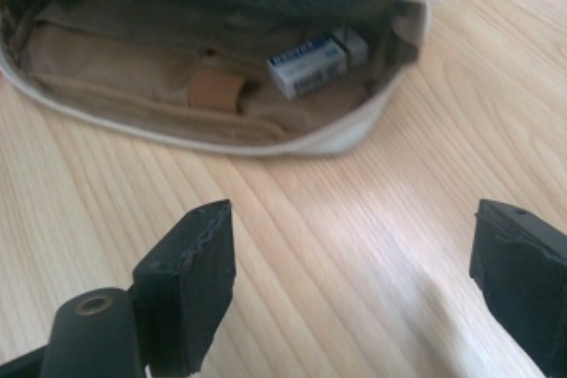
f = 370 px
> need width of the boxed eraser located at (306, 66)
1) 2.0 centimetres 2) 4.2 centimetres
1)
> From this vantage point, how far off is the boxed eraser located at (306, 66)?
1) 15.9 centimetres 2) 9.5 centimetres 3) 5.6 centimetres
1)
